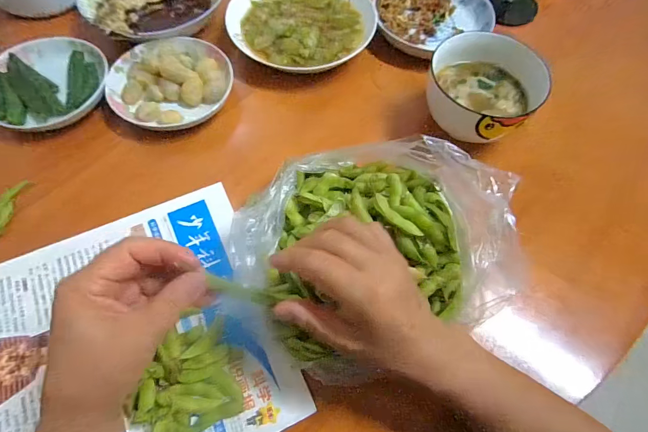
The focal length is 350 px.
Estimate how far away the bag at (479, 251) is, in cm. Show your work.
Edges: (228, 254), (523, 254)
Physical size ≈ 27.5 cm
Size in the image = 523 − 228 = 295 px
Distance = focal length × physical size ÷ size in the image = 350 × 27.5 ÷ 295 = 32.6 cm
